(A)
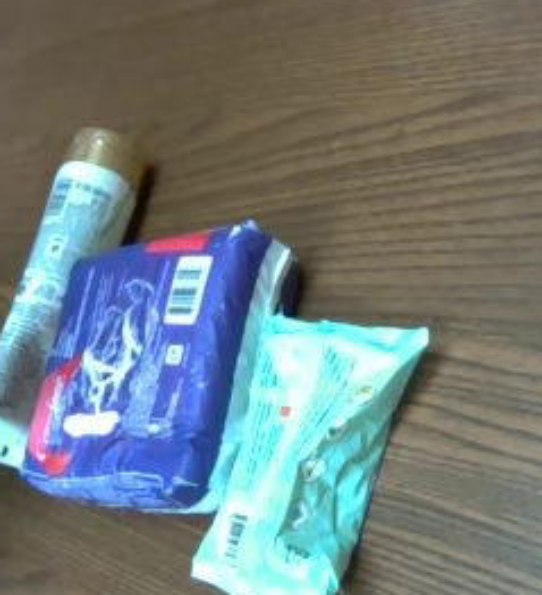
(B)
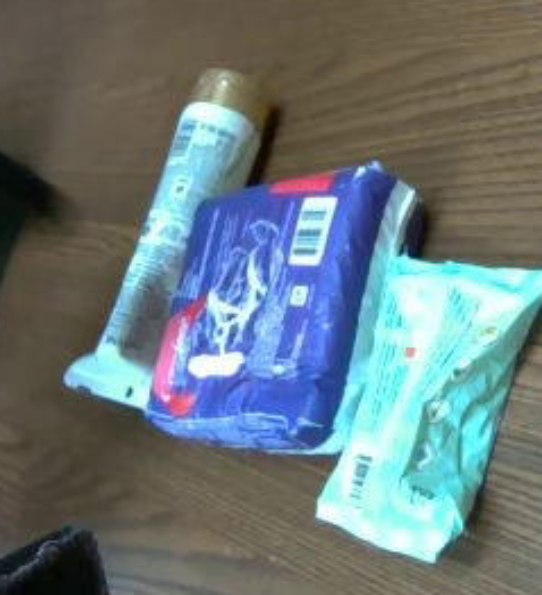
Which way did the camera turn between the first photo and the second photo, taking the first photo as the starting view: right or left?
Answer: Left.
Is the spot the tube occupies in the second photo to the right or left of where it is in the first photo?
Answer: Right.
